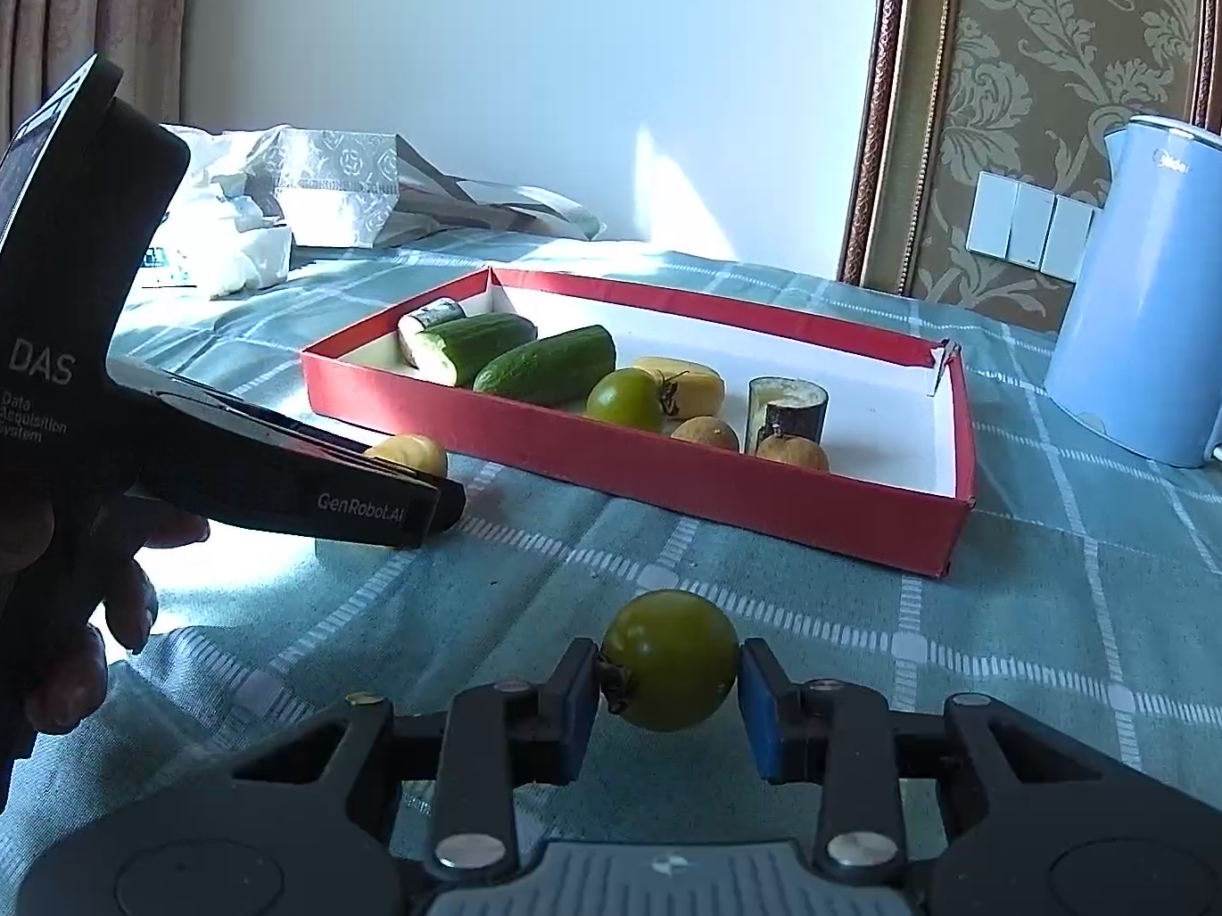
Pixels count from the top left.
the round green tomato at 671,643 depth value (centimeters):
13.3
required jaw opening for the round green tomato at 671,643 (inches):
1.0
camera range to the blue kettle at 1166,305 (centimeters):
33.8
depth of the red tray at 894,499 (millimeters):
229
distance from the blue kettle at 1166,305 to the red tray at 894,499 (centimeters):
30.0
